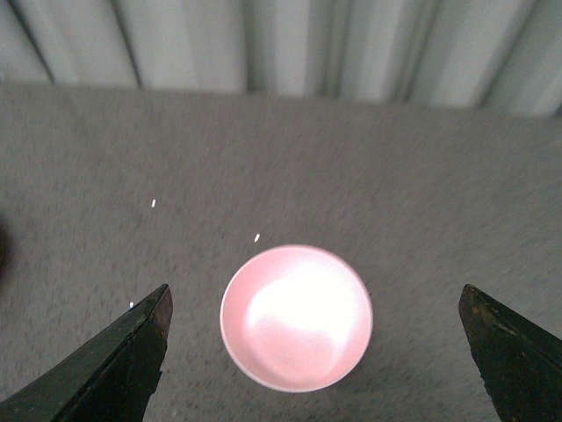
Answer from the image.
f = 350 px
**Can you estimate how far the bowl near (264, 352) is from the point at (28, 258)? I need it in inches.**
10.5 inches

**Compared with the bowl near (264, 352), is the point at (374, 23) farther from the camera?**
yep

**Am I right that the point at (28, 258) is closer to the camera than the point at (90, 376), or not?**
nope

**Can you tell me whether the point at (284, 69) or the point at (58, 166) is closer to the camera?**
the point at (58, 166)

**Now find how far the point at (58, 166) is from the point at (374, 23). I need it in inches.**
18.2 inches

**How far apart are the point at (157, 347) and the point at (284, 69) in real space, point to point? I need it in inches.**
19.8 inches

